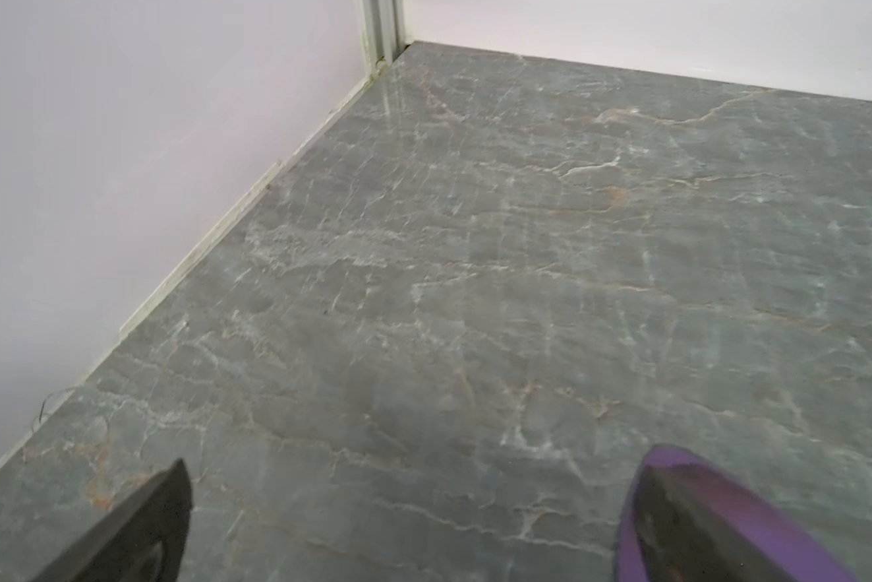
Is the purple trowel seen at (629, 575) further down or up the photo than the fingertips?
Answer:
down
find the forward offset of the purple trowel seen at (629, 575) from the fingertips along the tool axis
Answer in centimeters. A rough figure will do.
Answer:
2 cm
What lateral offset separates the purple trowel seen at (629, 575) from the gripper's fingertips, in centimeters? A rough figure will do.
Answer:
right: 8 cm
